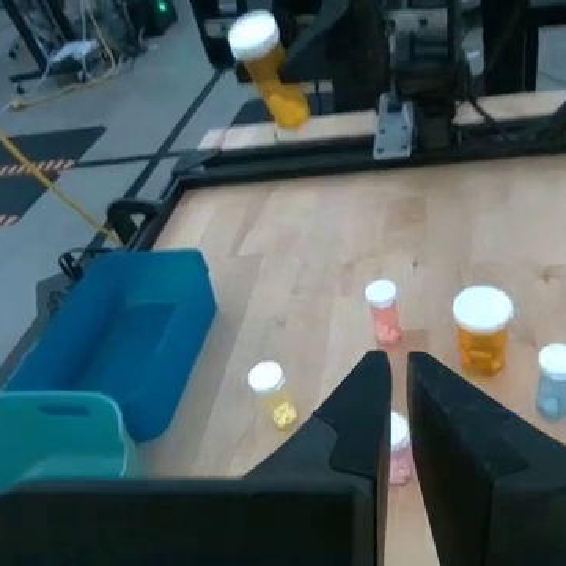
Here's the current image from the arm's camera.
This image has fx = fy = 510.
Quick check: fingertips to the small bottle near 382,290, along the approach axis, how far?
308 mm.

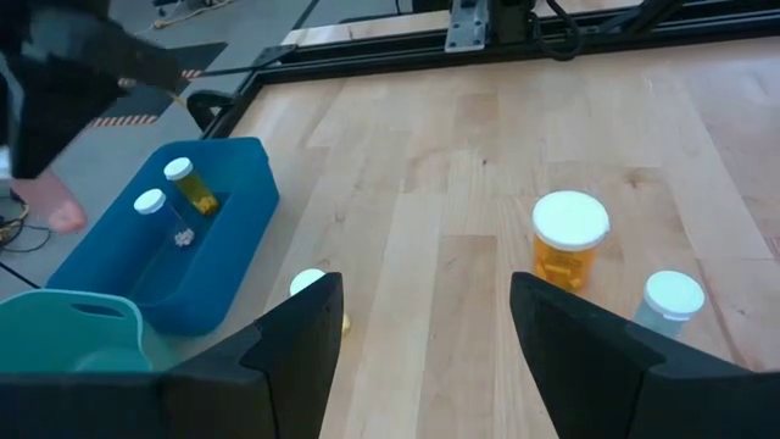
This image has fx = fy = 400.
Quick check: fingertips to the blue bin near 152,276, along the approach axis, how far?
243 mm.

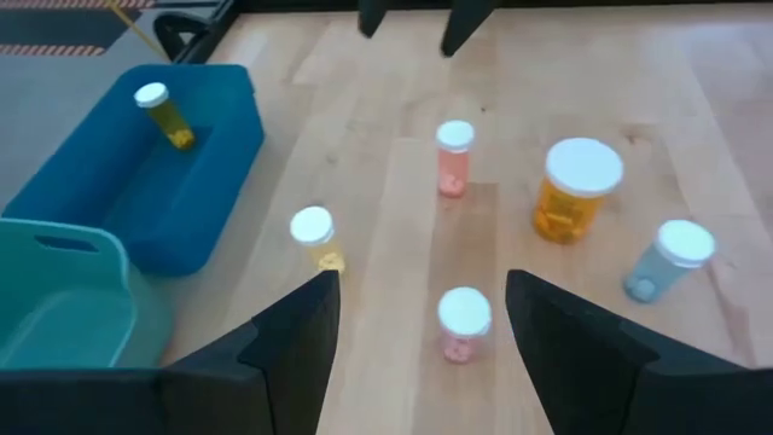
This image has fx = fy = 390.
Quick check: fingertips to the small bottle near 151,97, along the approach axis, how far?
253 mm.

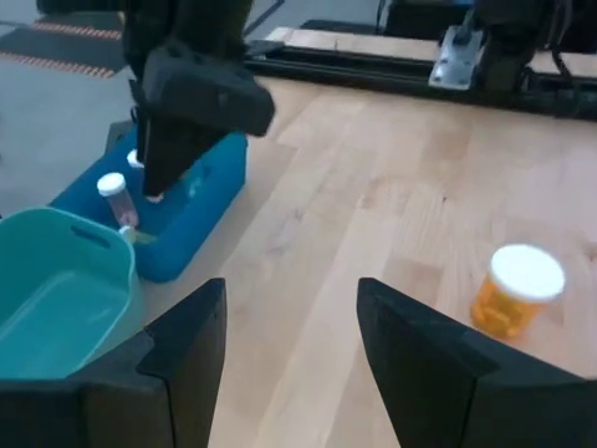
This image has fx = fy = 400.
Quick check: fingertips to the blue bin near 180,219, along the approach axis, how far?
234 mm.

